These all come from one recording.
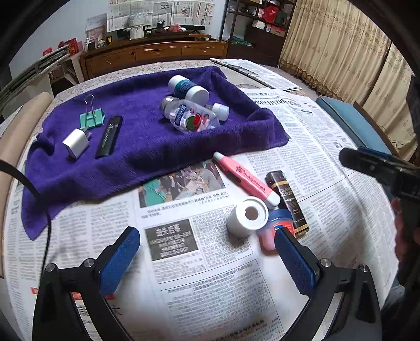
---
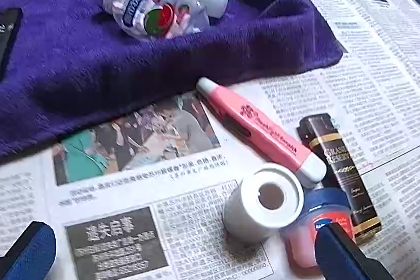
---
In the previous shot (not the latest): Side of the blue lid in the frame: right.
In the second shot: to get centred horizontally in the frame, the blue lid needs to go left.
